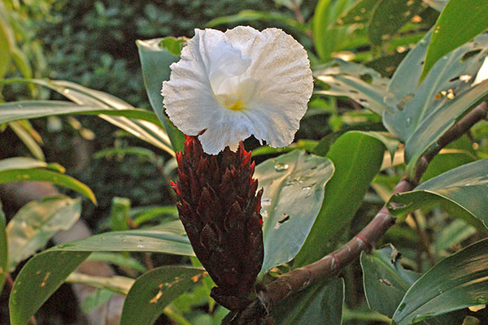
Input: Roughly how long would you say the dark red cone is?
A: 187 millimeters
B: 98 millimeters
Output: B
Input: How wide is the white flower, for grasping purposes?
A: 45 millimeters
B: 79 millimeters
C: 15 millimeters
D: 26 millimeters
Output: B
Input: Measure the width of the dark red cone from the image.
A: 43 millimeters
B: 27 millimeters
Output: A
